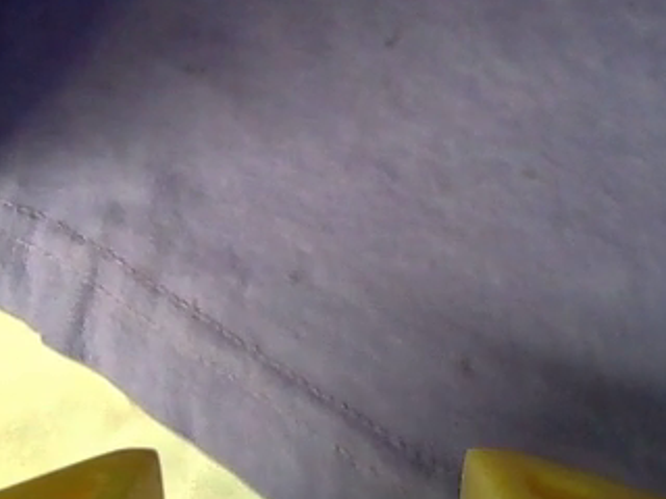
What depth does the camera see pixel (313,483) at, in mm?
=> 141
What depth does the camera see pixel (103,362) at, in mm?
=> 162
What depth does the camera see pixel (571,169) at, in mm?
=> 137
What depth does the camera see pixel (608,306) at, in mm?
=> 130
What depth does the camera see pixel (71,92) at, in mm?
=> 181
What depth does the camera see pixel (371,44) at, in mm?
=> 156
